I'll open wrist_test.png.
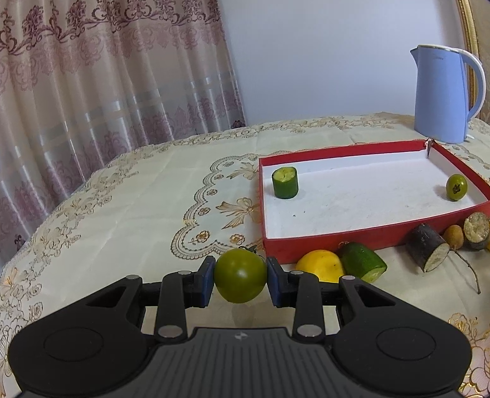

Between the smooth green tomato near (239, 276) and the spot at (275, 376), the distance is 8.1 cm.
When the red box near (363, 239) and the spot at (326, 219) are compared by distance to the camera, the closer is the red box near (363, 239).
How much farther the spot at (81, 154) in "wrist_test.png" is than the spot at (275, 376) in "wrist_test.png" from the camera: 64.1 cm.
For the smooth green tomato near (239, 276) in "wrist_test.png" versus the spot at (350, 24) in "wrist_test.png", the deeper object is the spot at (350, 24) in "wrist_test.png".
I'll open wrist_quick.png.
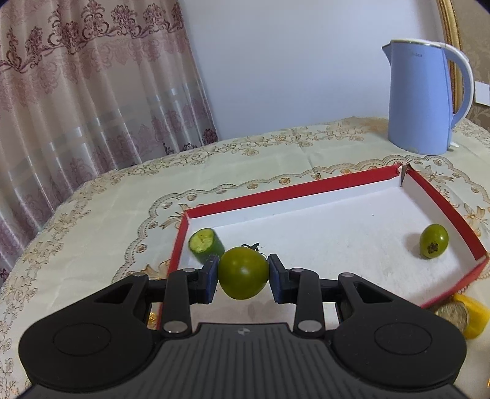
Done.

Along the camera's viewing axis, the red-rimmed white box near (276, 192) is 28.6 cm out.
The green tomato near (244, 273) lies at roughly 12.6 cm from the camera.
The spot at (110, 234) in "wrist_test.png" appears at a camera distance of 31.4 cm.
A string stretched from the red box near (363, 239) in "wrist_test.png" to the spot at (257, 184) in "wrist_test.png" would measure 19.9 cm.
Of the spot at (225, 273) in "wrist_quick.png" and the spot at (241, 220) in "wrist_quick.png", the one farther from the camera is the spot at (241, 220) in "wrist_quick.png".
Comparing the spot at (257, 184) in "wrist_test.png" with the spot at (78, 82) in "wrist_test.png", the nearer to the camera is the spot at (257, 184) in "wrist_test.png".
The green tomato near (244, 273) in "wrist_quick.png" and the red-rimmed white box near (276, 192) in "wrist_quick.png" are 17.3 cm apart.
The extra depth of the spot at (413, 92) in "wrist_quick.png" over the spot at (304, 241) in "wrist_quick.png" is 5.7 cm.
